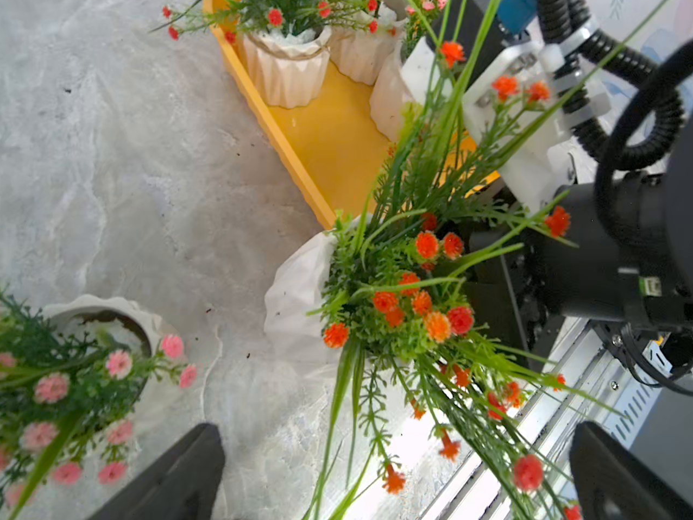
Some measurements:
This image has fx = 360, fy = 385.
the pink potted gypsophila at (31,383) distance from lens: 0.154 m
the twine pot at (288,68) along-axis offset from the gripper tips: 0.314 m
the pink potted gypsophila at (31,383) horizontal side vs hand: left
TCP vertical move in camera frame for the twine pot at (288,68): up
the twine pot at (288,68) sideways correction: 0.105 m to the left
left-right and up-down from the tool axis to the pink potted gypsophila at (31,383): 0.156 m to the left, 0.036 m down
